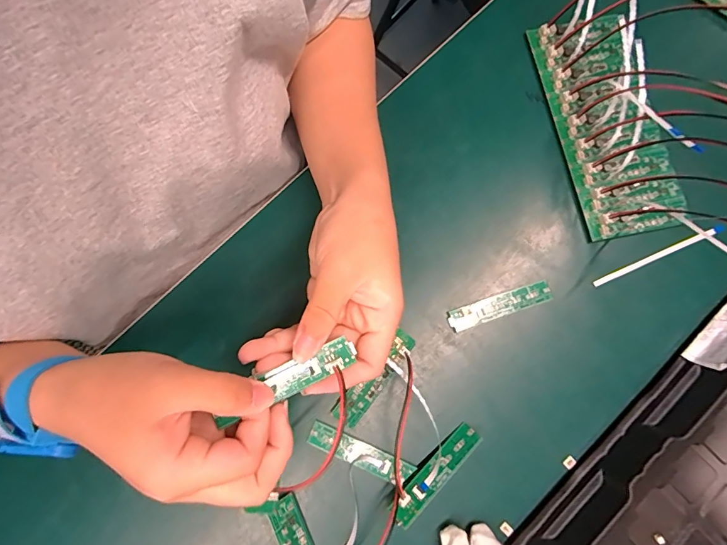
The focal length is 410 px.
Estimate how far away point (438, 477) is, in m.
0.29
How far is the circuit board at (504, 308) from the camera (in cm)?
32.4
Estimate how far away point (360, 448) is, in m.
0.30
